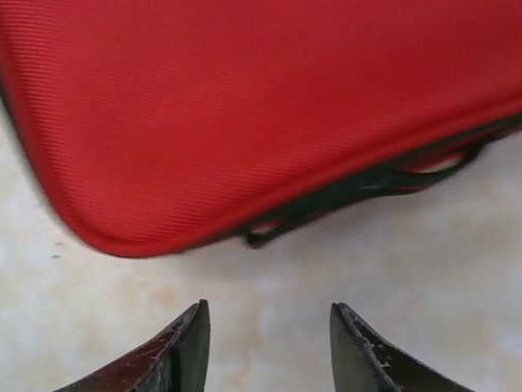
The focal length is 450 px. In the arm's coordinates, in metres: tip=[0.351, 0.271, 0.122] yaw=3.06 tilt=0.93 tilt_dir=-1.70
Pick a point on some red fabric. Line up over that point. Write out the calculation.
Red fabric: at (199, 106)
Spot straight below the gripper: (260, 301)
Error right in the image ≈ -0.024 m
Error up in the image ≈ 0.070 m
Image right, in the arm's axes = (cos(yaw), sin(yaw)) = (cos(3.06), sin(3.06)) = (-0.997, 0.082)
Image up, in the arm's axes = (-sin(yaw), cos(yaw)) = (-0.082, -0.997)
Move = error right × image right + error up × image up = -0.024 × (-0.997, 0.082) + 0.070 × (-0.082, -0.997) = (0.018, -0.072) m
Goal = tip + move = (0.351, 0.271) + (0.018, -0.072) = (0.369, 0.199) m
Length of the move = √(0.018² + (-0.072)²) = 0.074 m
Lined up before moving (within 0.02 m)? 0.074 ≥ 0.02, so no
